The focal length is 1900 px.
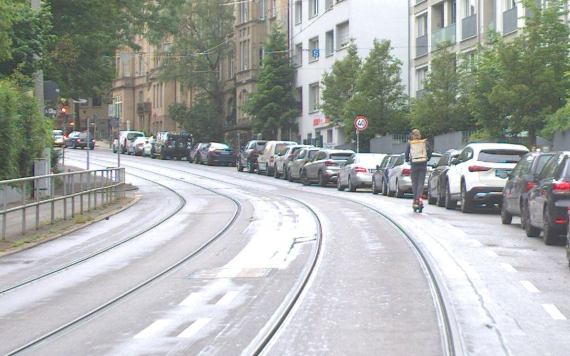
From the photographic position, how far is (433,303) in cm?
1800

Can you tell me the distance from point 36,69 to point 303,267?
94.3ft

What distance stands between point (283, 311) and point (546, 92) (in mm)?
46417

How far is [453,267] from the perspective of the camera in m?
23.1

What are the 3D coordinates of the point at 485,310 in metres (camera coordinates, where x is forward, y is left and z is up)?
(17.34, -1.84, -1.20)

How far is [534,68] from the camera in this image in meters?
63.1

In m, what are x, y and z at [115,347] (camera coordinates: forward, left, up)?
(14.49, 1.28, -1.28)

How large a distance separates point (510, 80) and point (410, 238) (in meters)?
36.4

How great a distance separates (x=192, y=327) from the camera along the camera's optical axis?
15900 millimetres

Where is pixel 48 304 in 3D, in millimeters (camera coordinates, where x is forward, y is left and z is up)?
(18773, 2311, -1228)

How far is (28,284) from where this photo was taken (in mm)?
21278

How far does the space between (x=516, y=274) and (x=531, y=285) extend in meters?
1.86

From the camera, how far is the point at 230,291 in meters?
20.0

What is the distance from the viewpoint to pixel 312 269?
23228 mm

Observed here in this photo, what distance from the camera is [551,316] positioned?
16.9 meters

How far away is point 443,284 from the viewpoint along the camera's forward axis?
20175mm

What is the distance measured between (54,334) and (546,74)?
49407 mm
